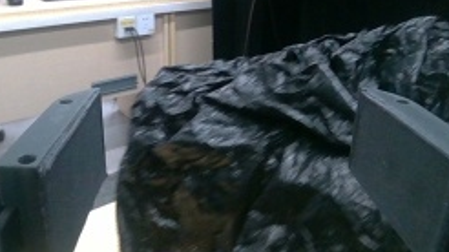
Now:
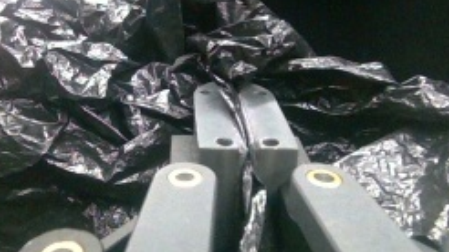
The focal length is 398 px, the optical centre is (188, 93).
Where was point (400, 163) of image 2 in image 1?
out of view
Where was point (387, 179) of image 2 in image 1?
out of view
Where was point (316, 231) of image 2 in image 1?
on the gripper
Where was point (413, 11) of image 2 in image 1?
out of view
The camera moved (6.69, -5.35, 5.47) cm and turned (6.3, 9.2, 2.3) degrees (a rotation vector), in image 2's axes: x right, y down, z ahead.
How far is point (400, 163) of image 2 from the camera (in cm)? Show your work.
In image 1: out of view, so can't triangulate
Depth ~ 9.8 cm
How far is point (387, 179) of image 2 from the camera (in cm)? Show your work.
In image 1: out of view, so can't triangulate
Depth ~ 9.5 cm
